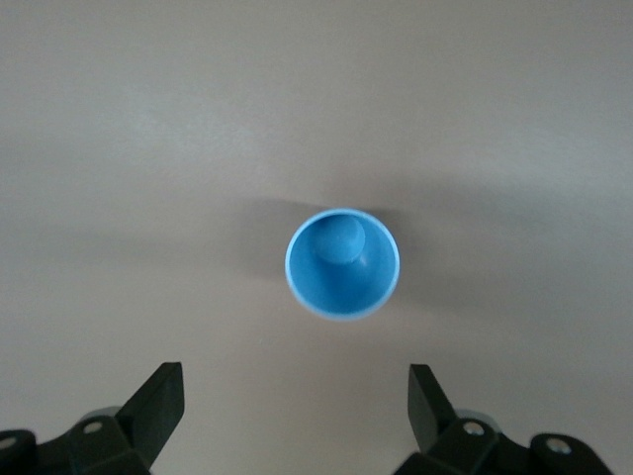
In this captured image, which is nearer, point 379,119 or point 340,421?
point 379,119

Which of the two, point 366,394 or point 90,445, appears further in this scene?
point 366,394

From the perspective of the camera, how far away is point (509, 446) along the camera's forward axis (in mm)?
104

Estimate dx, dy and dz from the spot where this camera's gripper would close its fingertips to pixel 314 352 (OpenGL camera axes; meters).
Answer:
(0.005, -0.053, -0.233)

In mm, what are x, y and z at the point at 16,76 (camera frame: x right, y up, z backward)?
(-276, 150, -347)

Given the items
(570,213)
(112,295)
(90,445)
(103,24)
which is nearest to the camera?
(90,445)

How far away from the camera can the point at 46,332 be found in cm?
39.6

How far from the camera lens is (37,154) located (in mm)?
360

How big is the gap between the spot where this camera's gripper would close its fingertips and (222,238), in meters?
0.236

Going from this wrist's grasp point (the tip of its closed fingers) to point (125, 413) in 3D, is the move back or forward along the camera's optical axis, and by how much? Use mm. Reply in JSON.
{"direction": "back", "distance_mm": 49}

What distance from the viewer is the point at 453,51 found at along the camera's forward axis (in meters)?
0.337

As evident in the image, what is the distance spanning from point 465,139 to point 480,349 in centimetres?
21.3

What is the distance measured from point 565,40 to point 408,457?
0.387 m

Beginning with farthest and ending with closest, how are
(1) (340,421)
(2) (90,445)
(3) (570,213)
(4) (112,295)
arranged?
(1) (340,421) > (4) (112,295) > (3) (570,213) > (2) (90,445)

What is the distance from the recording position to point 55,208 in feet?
1.214

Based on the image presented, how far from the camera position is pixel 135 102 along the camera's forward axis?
0.350 metres

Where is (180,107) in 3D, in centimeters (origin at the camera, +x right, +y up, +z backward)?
(-12.8, 12.3, -35.0)

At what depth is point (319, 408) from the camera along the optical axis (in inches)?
16.14

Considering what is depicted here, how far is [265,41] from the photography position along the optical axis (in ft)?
1.108

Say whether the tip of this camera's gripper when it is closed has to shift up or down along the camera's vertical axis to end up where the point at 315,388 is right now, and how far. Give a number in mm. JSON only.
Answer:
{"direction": "down", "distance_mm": 93}

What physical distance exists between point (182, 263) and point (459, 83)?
31.1cm

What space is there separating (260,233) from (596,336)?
1.174 ft

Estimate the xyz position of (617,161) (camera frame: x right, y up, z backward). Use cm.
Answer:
(27.7, 7.4, -35.3)

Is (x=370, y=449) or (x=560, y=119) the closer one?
(x=560, y=119)

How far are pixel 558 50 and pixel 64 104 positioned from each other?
1.471ft

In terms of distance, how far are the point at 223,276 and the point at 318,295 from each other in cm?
12.0

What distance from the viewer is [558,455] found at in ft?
0.299
